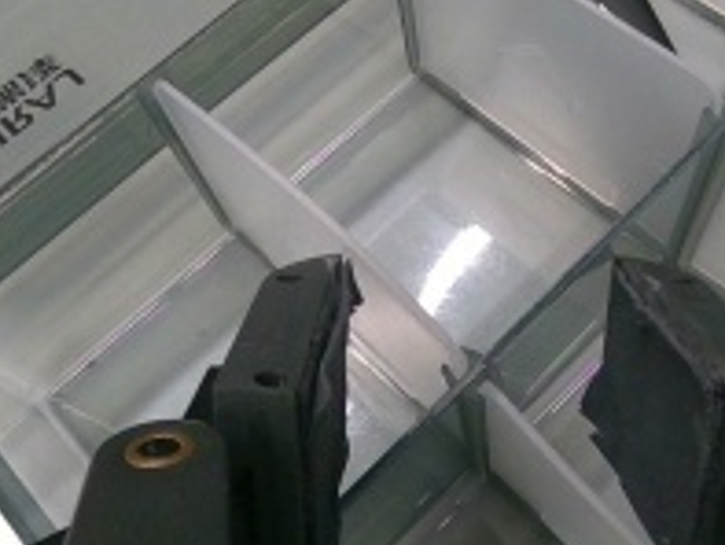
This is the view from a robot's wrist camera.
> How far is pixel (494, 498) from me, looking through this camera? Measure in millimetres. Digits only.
122
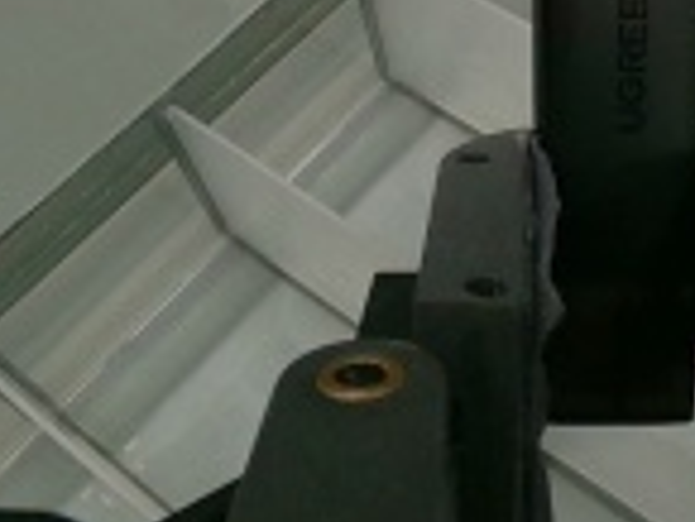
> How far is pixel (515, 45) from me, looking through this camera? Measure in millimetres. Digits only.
182
